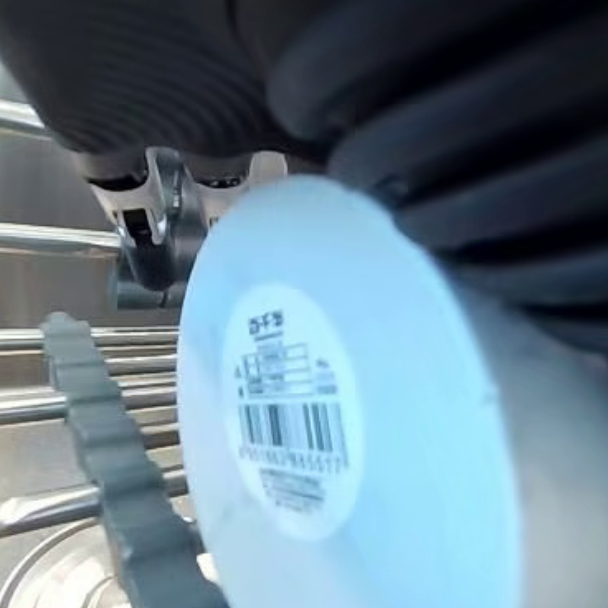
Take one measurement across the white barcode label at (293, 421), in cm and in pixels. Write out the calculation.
True size ≈ 4.0 cm
Opposite edges: (282, 286), (303, 536)
Size in pixels = √((303 − 282)² + (536 − 286)²) = 251 px
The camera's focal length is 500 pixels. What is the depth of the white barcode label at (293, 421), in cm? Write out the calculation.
Depth = focal length × true size / size in pixels = 500 × 4.0 / 251 = 8.0 cm
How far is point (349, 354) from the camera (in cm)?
6.4
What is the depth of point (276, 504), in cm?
8.3
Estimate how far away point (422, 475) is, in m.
0.061
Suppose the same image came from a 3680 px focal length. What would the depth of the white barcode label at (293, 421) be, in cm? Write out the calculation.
Depth = focal length × true size / size in pixels = 3680 × 4.0 / 251 = 58.6 cm
